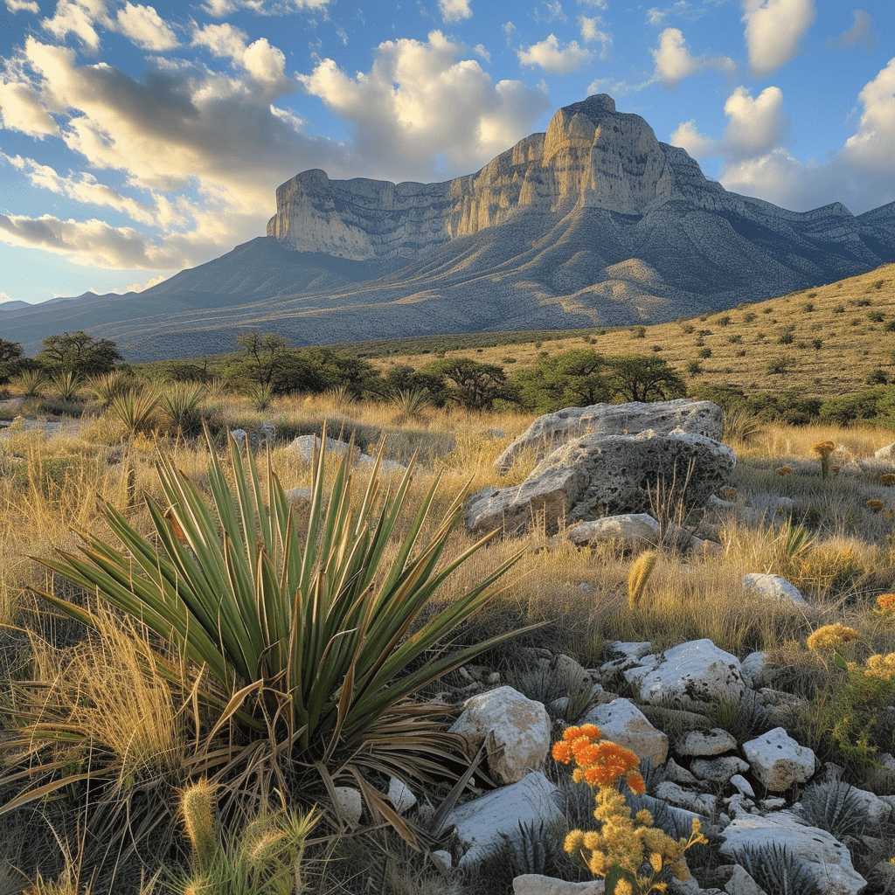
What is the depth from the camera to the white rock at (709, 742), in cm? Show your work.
Edge pixels: (675, 747), (735, 740)
True span across the line of sight ≈ 22.8 cm
Span in the image = √((735 - 675)² + (747 - 740)²) = 60 px
Focal length ≈ 550 px
Depth = focal length × true span / span in the image = 550 × 22.8 / 60 = 209.0 cm
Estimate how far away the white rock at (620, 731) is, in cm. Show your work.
Edge pixels: (589, 712), (665, 760)
True span across the line of sight ≈ 33.4 cm
Span in the image = √((665 - 589)² + (760 - 712)²) = 90 px
Depth = focal length × true span / span in the image = 550 × 33.4 / 90 = 204.1 cm
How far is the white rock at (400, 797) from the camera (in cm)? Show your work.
Edge pixels: (391, 777), (413, 805)
True span across the line of sight ≈ 11.3 cm
Span in the image = √((413 - 391)² + (805 - 777)²) = 36 px
Depth = focal length × true span / span in the image = 550 × 11.3 / 36 = 172.6 cm
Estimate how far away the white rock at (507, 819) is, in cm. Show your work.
Edge pixels: (458, 838), (560, 791)
True span across the line of sight ≈ 34.4 cm
Span in the image = √((560 - 458)² + (838 - 791)²) = 112 px
Depth = focal length × true span / span in the image = 550 × 34.4 / 112 = 168.9 cm
